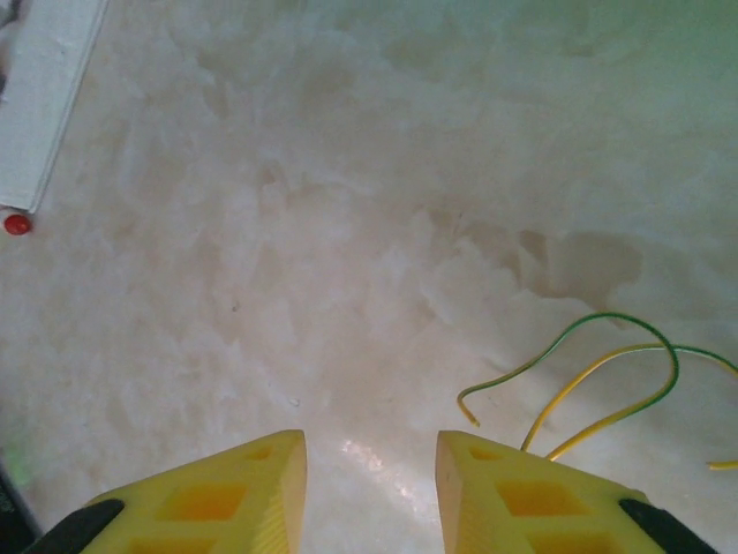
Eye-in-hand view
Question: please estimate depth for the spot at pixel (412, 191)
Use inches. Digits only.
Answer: 7.3

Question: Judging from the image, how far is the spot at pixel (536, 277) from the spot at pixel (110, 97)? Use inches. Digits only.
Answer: 11.9

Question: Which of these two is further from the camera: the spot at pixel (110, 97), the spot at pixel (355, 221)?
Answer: spot at pixel (110, 97)

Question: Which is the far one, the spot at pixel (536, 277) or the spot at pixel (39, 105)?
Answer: spot at pixel (39, 105)

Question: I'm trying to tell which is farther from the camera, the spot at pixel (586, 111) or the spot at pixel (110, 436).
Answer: spot at pixel (110, 436)

